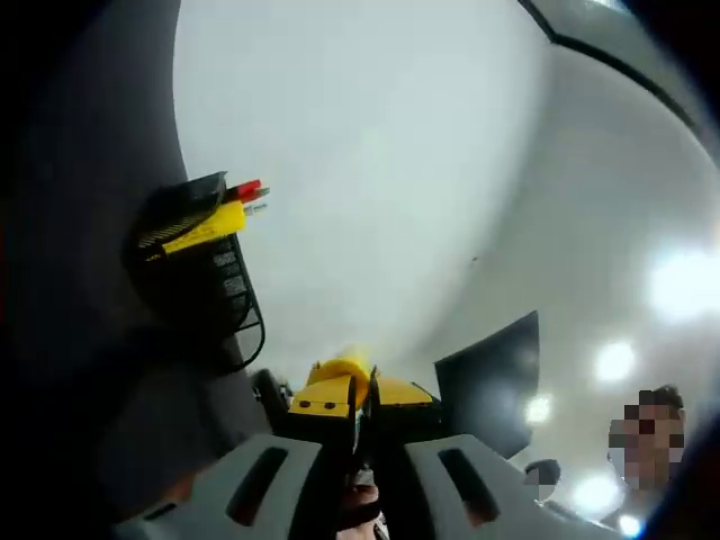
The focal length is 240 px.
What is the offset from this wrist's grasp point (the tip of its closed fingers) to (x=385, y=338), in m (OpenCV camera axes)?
(0.148, 0.435, 1.536)

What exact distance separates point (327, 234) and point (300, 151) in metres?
0.304

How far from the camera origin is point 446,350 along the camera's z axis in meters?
2.243

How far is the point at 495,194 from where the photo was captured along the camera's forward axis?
3.890 feet

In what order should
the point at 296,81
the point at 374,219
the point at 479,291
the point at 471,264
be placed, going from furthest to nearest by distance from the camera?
the point at 479,291 → the point at 471,264 → the point at 374,219 → the point at 296,81

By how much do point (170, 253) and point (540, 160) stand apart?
174.0 cm

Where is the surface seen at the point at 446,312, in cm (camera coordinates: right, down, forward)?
(73.2, 37.7, 204.5)

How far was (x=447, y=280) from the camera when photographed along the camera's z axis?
62.32 inches

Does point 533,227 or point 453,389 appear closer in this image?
point 453,389

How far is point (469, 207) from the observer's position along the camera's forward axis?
3.678ft

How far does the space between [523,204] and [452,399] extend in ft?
4.636

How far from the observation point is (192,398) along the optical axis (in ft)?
0.534

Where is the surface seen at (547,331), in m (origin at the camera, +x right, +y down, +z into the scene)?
(1.346, 0.449, 1.337)

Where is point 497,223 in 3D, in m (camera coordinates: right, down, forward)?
(0.932, -0.330, 1.465)

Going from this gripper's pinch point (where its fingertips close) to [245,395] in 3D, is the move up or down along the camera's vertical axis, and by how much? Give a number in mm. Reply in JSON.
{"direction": "down", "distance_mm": 205}

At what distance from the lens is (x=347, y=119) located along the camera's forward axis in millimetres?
530

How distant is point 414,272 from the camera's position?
1256 mm

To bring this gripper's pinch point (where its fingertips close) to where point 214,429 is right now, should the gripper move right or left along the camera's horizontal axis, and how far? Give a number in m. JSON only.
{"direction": "left", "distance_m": 0.157}

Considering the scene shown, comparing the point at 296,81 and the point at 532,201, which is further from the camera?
the point at 532,201

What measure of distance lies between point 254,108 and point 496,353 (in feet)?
2.771

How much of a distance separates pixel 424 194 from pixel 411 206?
0.076 m

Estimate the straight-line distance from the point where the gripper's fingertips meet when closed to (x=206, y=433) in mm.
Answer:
185

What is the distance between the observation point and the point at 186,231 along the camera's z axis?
0.154 meters

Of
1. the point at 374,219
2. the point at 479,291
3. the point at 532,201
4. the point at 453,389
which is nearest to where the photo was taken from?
the point at 453,389

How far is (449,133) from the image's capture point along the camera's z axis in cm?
72.5

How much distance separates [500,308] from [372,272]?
50.13 inches

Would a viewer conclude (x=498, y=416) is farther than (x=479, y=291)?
No
